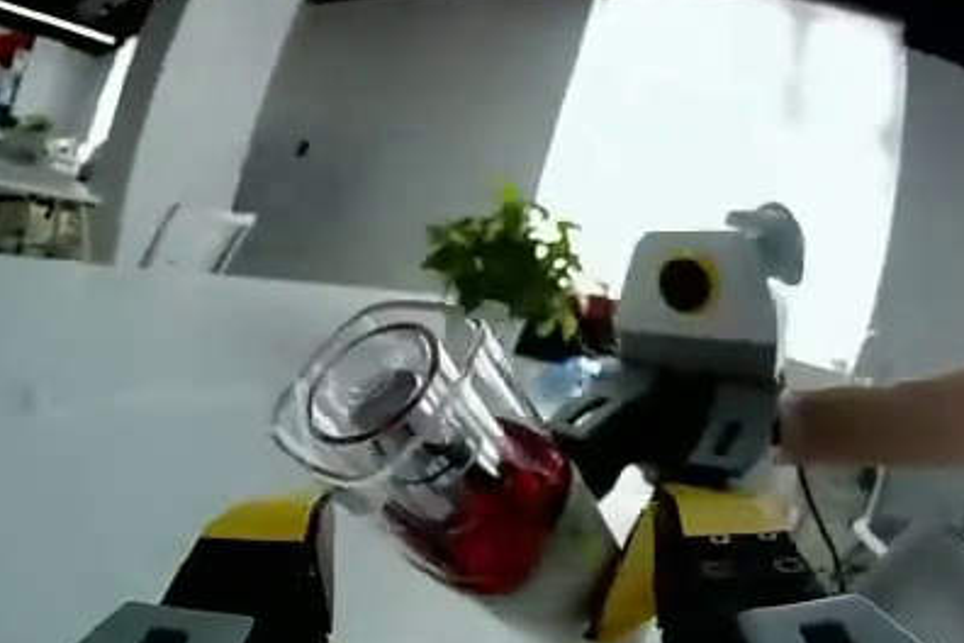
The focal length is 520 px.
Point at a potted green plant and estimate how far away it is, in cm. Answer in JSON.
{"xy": [509, 259], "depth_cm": 104.5}
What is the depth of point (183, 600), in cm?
6.4
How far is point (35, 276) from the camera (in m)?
0.63
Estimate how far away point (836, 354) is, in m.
1.87
